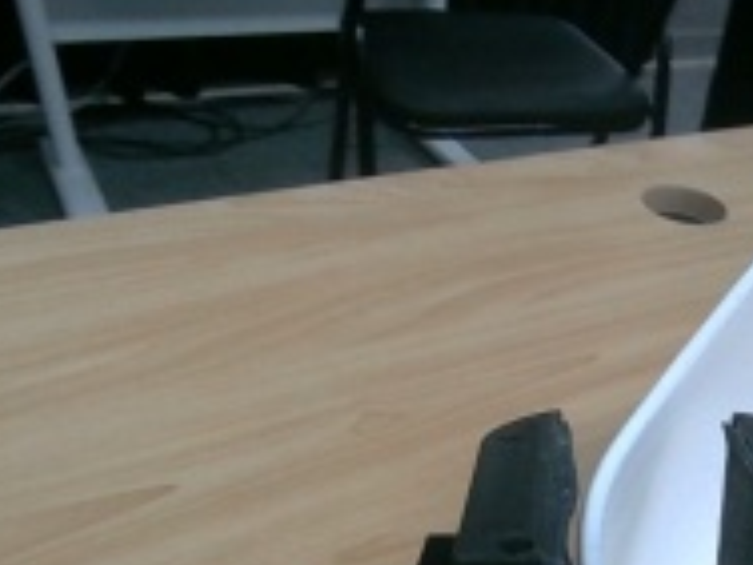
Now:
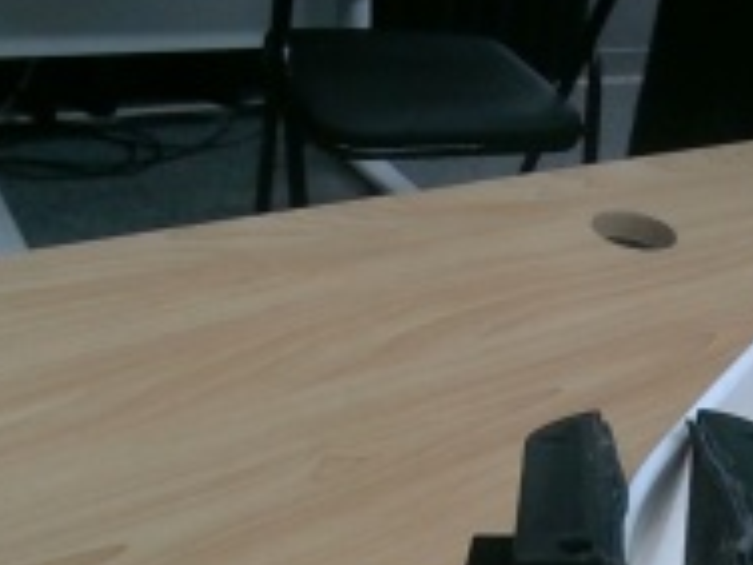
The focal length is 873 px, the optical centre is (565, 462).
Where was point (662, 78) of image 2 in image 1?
[733, 60]
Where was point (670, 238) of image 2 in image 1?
[721, 213]
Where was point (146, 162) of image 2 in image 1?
[227, 142]
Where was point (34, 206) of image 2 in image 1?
[121, 183]
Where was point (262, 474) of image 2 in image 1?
[305, 426]
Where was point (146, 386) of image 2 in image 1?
[202, 341]
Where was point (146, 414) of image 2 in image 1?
[201, 367]
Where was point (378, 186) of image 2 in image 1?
[442, 161]
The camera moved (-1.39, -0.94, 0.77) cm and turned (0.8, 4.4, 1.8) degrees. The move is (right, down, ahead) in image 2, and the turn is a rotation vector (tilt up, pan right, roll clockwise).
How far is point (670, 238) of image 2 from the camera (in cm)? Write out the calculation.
Same point in image 1: (721, 213)
Lens distortion: small
Corrected for the turn = (721, 213) rotated by (-0.8, -4.4, -1.8) degrees = (645, 225)
Shift in x = 645 − 670 = -25 px
Pixels from centre = 645 − 565 = 80 px
Depth = (focal length × move right − pixels from centre × move ahead) ÷ shift = (873 × (-1.39) − 80 × 0.77) ÷ (-25) = (-1213.47 − 61.6) ÷ (-25) = -1275.07 ÷ (-25) = 51.0 cm
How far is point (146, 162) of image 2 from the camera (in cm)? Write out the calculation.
Same point in image 1: (227, 142)
Lens distortion: small
Corrected for the turn = (227, 142) rotated by (-0.8, -4.4, -1.8) degrees = (139, 157)
Shift in x = 139 − 146 = -7 px, too small to triangulate
Depth by eye ≈ 178.9 cm
